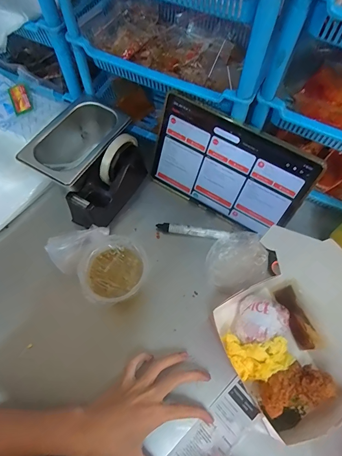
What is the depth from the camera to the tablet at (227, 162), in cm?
49.2
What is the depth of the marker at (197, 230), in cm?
52.0
